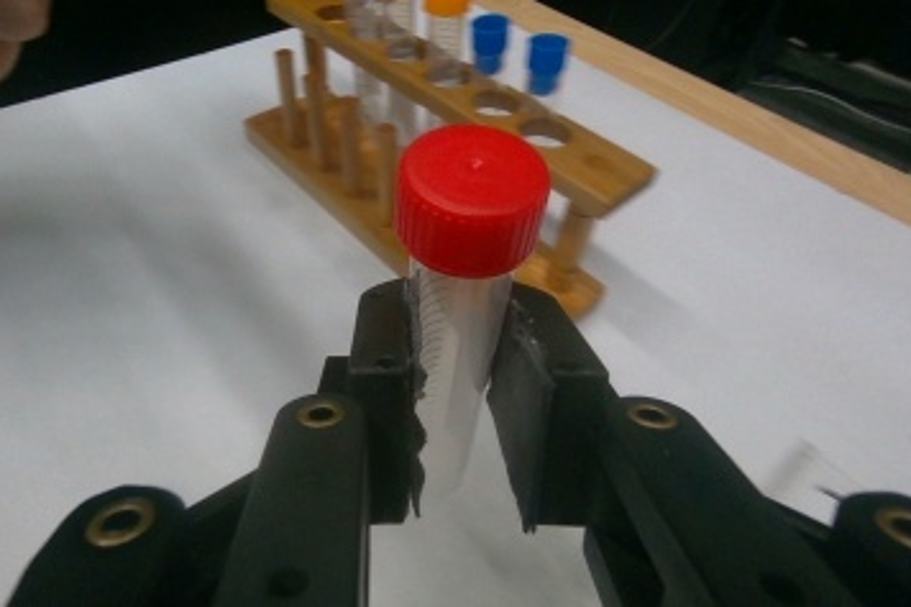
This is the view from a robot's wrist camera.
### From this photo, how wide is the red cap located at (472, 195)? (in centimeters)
1.6 cm

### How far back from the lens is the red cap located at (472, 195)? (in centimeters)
5.9 cm

